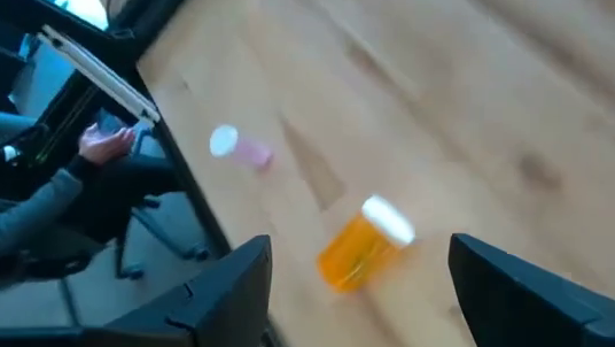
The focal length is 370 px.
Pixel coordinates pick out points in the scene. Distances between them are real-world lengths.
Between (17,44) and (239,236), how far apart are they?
9.535ft

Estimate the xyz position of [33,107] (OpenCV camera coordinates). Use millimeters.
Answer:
(-1720, -413, 2441)

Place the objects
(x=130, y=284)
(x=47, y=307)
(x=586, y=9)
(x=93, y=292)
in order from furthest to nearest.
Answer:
(x=47, y=307)
(x=93, y=292)
(x=130, y=284)
(x=586, y=9)

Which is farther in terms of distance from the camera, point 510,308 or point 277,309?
point 277,309

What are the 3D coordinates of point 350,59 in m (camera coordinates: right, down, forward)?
(0.041, -0.109, 0.355)

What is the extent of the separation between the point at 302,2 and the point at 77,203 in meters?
0.464

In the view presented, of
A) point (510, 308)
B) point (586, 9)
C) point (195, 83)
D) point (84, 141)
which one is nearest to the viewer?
point (510, 308)

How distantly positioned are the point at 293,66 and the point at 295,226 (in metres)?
0.166

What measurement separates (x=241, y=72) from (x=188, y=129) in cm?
9.3

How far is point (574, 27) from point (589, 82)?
1.76 inches

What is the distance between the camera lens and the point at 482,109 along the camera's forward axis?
0.932 ft

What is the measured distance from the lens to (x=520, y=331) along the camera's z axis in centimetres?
7.0

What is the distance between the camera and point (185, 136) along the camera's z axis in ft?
1.474

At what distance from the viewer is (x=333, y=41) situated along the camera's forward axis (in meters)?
0.369

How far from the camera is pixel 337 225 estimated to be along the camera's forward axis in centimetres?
32.7

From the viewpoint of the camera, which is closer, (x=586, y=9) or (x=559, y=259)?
(x=559, y=259)

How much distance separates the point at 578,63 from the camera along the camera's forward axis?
256 mm

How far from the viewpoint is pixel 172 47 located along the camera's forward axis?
1.624ft

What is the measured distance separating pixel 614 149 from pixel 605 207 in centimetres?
4.0

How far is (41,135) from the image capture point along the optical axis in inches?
22.44

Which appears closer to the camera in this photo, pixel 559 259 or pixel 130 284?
pixel 559 259

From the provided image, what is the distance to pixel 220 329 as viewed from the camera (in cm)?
6.8

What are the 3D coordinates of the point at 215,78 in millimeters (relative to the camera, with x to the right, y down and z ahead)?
(-107, -110, 443)
